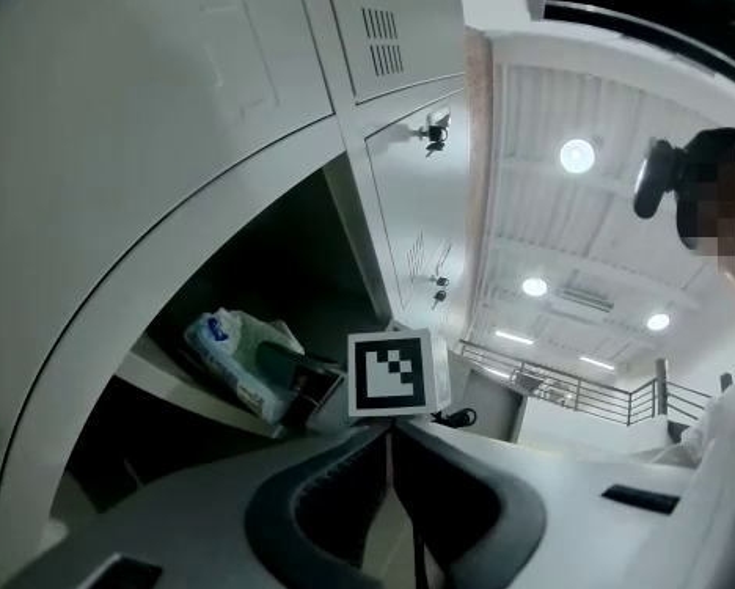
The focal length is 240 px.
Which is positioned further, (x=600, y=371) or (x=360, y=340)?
(x=600, y=371)

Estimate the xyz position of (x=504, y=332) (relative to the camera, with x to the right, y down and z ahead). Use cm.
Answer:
(356.9, 96.2, 548.4)

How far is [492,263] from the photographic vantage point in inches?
187.31

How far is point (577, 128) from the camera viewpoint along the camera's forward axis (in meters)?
2.143

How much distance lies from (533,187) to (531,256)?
56.32 inches

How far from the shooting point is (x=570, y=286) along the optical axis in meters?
3.898

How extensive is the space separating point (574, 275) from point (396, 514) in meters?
5.405

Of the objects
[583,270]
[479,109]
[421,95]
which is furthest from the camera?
[583,270]

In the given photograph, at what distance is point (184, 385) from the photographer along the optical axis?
161 millimetres

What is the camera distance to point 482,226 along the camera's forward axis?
400.0 cm

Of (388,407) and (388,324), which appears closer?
(388,407)

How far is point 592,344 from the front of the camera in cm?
422.9

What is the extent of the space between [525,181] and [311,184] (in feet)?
14.694

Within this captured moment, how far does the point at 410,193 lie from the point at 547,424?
5.246 meters

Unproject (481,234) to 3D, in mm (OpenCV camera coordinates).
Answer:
(2060, -1119, 3971)

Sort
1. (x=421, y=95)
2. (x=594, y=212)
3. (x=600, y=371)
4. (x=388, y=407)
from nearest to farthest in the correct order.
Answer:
1. (x=388, y=407)
2. (x=421, y=95)
3. (x=594, y=212)
4. (x=600, y=371)

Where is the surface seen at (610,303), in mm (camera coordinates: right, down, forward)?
(5029, 120, 3481)

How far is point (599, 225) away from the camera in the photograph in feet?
9.434

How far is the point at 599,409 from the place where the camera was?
3.157 meters

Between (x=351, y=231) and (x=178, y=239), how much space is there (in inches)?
6.72

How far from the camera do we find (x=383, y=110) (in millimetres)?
206

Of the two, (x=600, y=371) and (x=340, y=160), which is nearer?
(x=340, y=160)

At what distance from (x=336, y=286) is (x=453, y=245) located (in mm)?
371
